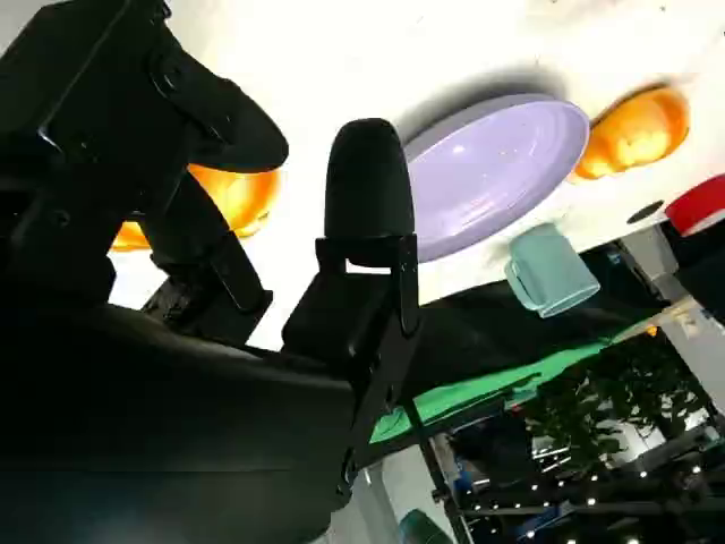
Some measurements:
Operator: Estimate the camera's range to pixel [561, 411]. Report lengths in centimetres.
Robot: Approx. 407.7cm.
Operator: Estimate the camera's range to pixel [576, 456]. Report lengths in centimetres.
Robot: Approx. 399.6cm.
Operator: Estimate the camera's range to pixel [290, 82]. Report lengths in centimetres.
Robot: Approx. 21.7cm.
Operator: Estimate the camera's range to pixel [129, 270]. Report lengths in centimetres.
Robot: Approx. 30.1cm.
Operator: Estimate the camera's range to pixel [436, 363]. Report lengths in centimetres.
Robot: Approx. 96.7cm.
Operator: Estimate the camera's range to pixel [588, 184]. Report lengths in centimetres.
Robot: Approx. 48.0cm.
